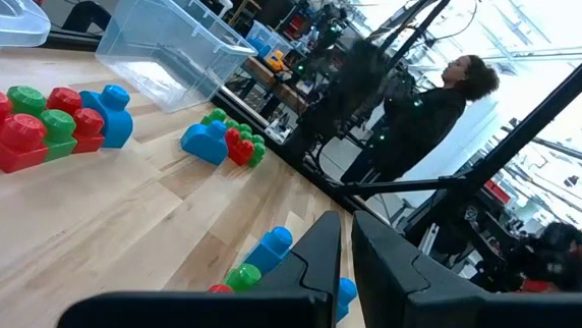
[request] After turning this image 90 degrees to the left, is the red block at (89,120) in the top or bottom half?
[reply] bottom
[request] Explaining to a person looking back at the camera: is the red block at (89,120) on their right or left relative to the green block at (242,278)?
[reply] right
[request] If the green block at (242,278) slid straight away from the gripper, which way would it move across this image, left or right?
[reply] left
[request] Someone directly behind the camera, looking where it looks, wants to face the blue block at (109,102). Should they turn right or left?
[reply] left
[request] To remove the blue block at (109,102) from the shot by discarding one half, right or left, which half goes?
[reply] left
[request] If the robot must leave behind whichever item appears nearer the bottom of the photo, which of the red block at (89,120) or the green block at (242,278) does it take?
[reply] the red block
